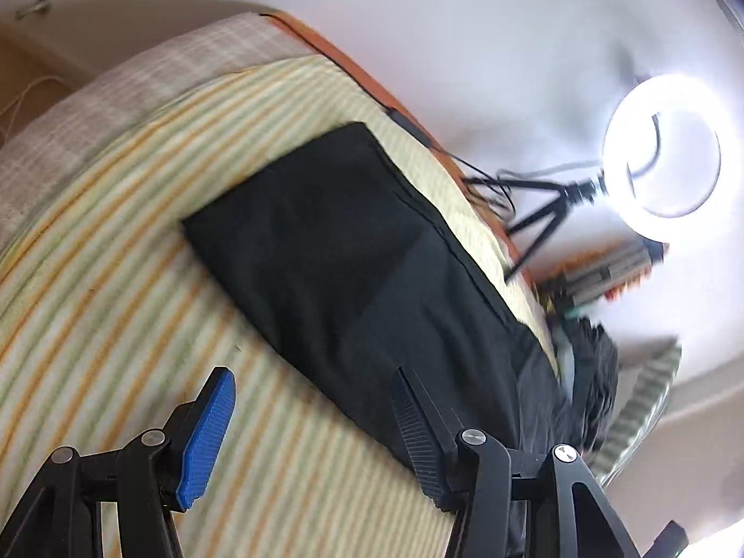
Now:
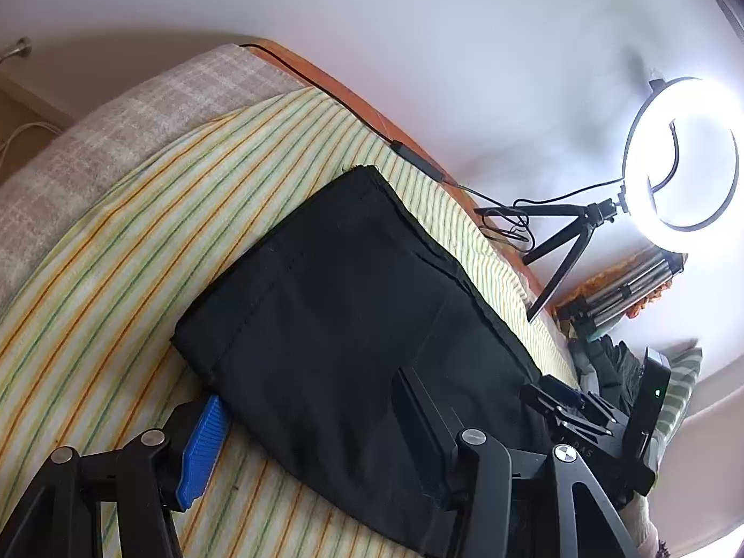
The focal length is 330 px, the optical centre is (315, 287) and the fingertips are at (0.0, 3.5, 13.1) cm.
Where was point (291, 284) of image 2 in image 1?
[287, 201]
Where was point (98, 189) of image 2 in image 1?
[143, 111]
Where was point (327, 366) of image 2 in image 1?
[317, 264]
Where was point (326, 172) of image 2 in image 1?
[327, 122]
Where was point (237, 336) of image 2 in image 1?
[237, 231]
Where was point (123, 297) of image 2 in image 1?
[160, 188]
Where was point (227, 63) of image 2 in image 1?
[247, 29]
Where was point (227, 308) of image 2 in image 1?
[232, 211]
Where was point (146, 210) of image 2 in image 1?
[182, 129]
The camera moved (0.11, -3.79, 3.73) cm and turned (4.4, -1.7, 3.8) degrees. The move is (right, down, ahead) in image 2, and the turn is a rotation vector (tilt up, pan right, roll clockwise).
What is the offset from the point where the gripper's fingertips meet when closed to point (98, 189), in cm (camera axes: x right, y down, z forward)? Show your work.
In image 1: (143, 111)
Lens distortion: significant, but it mostly cancels in the depth
Corrected for the turn = (143, 111) rotated by (-4.4, 1.7, -3.8) degrees = (151, 155)
Parallax in x = 151 - 98 = 53 px
Pixels from centre = 151 - 315 = -164 px
Depth = (focal length * move right - pixels from centre * move ahead) / parallax = (330 * 0.11 - (-164) * 3.73) / 53 = (36.3 - (-611.72)) / 53 = 648.02 / 53 = 12.2 cm
Right of the camera ≈ -10.0 cm
Down from the camera ≈ -4.5 cm
From the fingertips = (right, down, depth) - fingertips = (-10.0, -4.5, 12.2) - (0.0, 3.5, 13.1) = (-10.0, -8.0, -0.9) cm
Between the fingers? no
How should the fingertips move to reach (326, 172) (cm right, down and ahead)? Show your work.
In image 1: (327, 122)
Lens distortion: too large to triangulate
Depth by eye ≈ 22.5 cm
Right of the camera ≈ 0.7 cm
Down from the camera ≈ -8.2 cm
From the fingertips = (right, down, depth) - fingertips = (0.7, -8.2, 22.5) - (0.0, 3.5, 13.1) = (0.7, -11.7, 9.4) cm
Between the fingers? no
